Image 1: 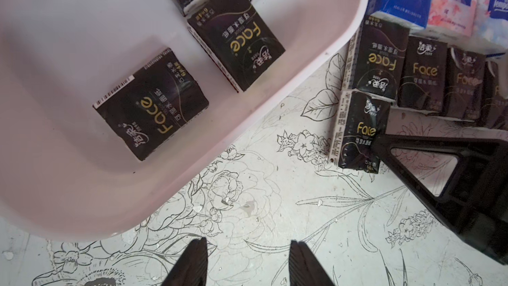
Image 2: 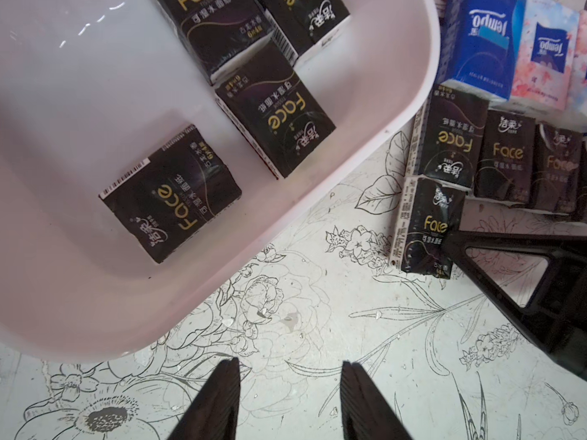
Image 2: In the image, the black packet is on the left.
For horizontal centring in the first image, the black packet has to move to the right.
